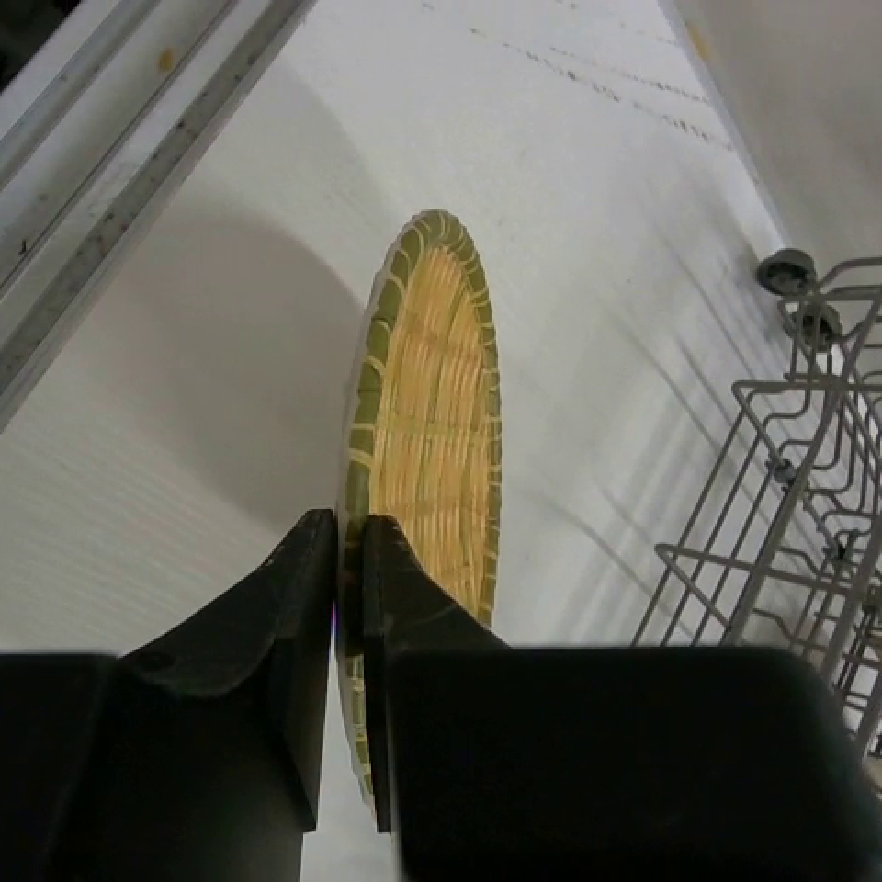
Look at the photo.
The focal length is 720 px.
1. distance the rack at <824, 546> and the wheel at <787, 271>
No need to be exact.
8 in.
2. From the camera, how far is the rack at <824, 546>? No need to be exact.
21 in.
